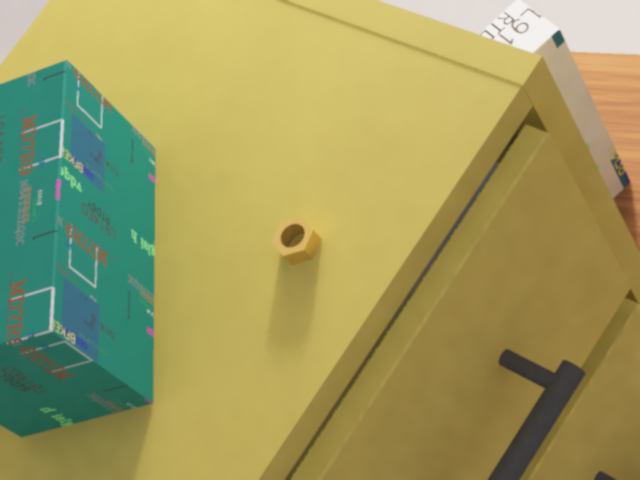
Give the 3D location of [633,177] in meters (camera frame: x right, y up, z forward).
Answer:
(0.208, 0.041, 0.878)

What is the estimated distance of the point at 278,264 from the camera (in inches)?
21.03

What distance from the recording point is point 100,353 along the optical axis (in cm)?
49.9

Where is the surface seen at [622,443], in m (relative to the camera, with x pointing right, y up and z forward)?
(0.162, -0.109, 0.707)

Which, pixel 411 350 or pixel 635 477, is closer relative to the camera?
pixel 411 350

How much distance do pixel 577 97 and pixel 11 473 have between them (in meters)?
0.41

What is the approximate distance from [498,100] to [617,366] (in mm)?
199

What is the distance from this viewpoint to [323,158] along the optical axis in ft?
1.80

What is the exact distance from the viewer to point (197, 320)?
1.766 ft

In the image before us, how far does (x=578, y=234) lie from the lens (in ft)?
1.91

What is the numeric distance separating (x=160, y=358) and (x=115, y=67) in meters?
0.16

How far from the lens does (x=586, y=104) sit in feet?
2.62

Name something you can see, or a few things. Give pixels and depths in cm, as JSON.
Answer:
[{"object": "box", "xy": [73, 254], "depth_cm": 50.0}]

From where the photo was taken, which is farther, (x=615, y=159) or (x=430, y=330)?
(x=615, y=159)

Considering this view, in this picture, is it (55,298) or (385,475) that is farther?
(385,475)

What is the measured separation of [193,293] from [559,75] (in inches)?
12.35

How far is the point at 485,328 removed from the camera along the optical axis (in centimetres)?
55.0

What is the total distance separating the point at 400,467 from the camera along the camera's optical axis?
541 millimetres
